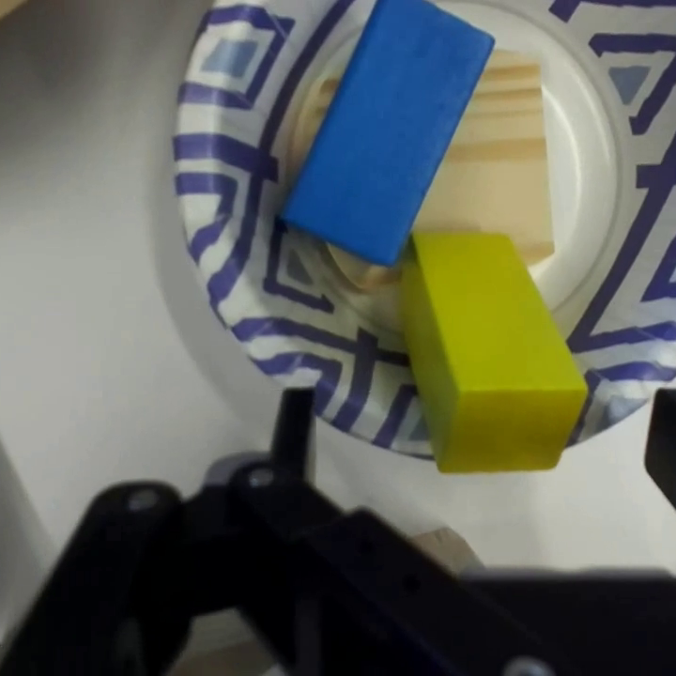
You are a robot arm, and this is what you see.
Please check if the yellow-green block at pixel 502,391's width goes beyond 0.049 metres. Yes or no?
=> No.
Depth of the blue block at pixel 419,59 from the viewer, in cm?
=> 15.9 centimetres.
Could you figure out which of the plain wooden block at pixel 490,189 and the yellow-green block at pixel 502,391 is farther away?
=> The plain wooden block.
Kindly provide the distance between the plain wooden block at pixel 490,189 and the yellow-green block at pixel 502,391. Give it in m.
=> 0.075 metres.
